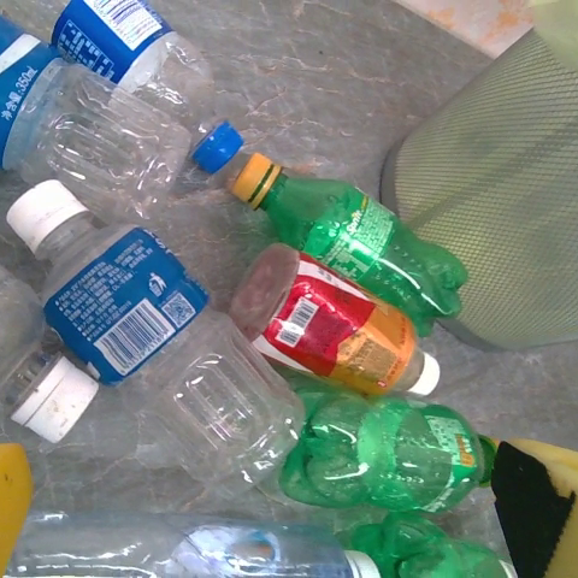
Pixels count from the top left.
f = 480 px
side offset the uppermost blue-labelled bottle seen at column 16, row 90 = 0.10 meters left
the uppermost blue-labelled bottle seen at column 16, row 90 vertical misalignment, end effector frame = 0.06 meters up
